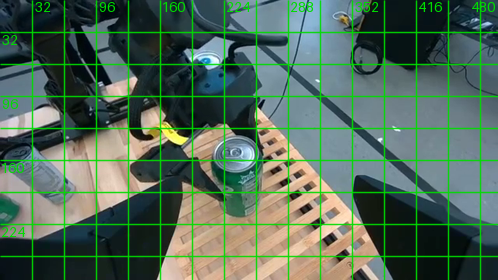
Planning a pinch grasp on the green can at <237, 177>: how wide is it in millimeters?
58
